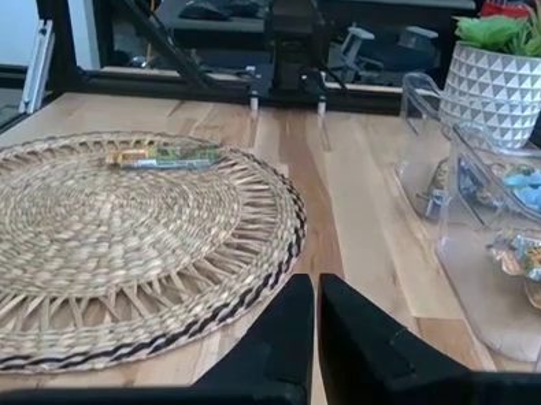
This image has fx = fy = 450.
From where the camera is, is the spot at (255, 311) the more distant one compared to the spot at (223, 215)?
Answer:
no
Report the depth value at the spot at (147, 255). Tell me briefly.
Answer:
Somewhere near 0.35 m.
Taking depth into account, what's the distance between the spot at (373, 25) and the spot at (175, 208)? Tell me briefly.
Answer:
0.90 m
